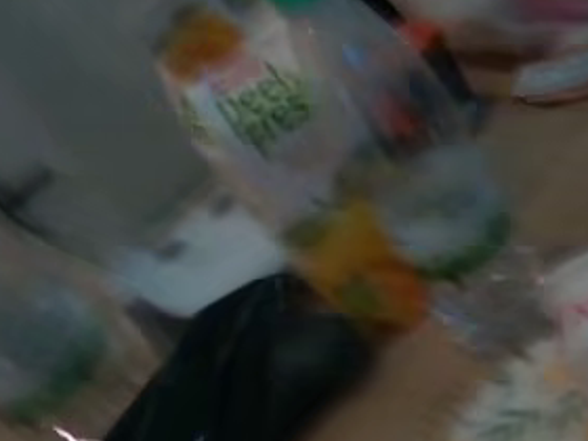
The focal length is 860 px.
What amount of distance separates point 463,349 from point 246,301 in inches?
12.53

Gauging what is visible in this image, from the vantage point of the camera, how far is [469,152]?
1.180 feet

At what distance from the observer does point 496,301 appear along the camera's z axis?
374 mm

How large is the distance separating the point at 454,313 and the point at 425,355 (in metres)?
0.036

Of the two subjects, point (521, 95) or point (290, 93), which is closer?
point (290, 93)

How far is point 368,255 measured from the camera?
0.411m

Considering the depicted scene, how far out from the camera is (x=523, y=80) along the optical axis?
1.831ft

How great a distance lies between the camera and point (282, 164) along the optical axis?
0.389 m

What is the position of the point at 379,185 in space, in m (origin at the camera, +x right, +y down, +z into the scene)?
(0.035, -0.014, 0.349)

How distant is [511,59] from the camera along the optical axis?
23.79 inches

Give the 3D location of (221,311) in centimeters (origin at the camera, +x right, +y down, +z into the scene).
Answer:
(-0.8, 1.0, 9.4)

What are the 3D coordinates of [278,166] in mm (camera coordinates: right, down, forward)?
(-7, -24, 391)

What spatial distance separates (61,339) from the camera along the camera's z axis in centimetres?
43.8

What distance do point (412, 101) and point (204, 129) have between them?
0.106 m

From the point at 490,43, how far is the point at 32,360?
367 mm

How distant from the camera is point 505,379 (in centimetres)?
36.1

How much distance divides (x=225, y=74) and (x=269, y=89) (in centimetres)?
2.3

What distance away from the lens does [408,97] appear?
0.337 m

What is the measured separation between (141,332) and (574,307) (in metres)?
0.254

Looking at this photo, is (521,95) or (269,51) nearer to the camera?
(269,51)
